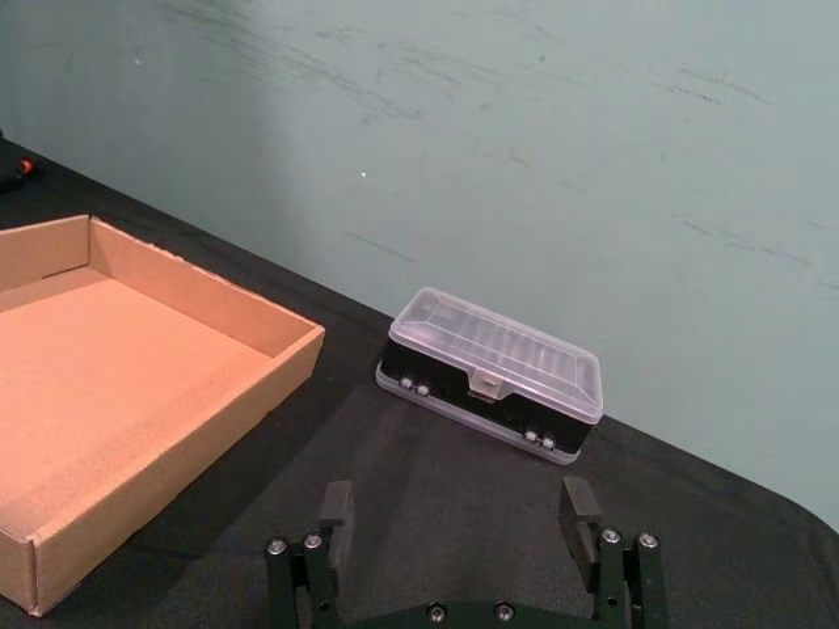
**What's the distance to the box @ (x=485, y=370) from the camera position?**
Around 34.8 centimeters.

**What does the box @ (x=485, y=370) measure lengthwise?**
I'd say 15.3 centimeters.

